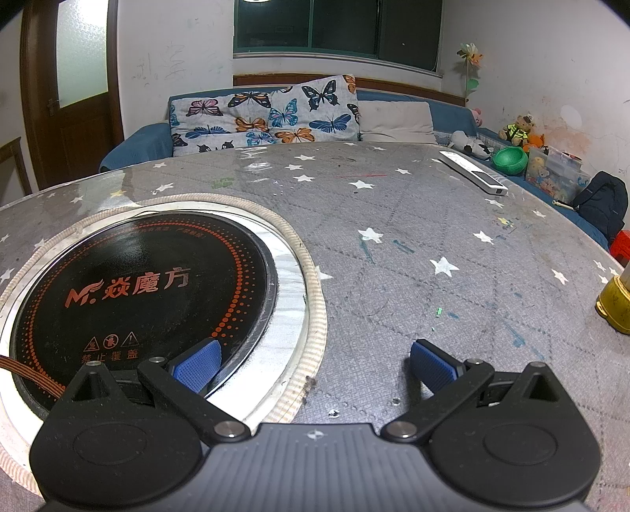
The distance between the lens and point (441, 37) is 83 in.
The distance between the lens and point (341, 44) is 83 in.
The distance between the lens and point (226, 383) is 5 in.
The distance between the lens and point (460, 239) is 10 in.
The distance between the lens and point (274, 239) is 10 in.
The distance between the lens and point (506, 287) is 8 in.
